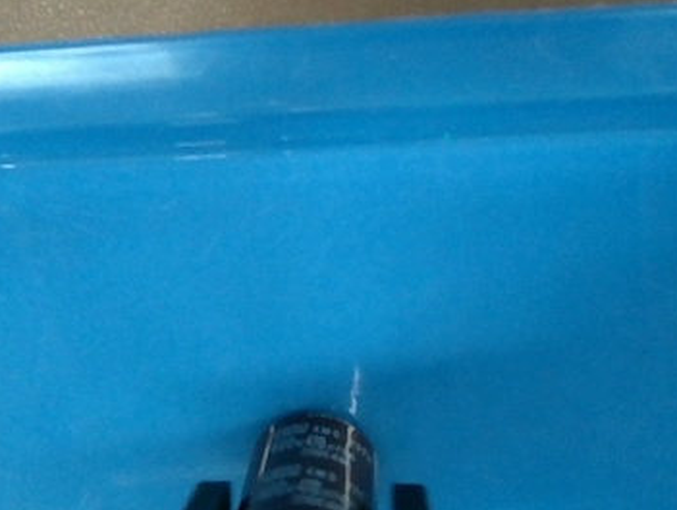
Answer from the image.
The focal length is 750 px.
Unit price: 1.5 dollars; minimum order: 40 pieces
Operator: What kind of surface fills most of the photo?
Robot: It is a smooth, slightly scuffed blue surface with a raised rim, like the inside of a tray.
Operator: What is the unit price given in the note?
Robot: 1.5 dollars
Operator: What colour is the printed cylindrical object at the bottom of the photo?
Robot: Black
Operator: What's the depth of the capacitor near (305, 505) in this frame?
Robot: around 5.5 inches
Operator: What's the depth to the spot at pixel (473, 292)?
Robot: around 6.3 inches
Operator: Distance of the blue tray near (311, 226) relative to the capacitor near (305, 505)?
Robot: around 2.2 inches
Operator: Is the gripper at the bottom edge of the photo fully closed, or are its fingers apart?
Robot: Its fingers are apart
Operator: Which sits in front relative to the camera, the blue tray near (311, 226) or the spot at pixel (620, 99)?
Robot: the spot at pixel (620, 99)
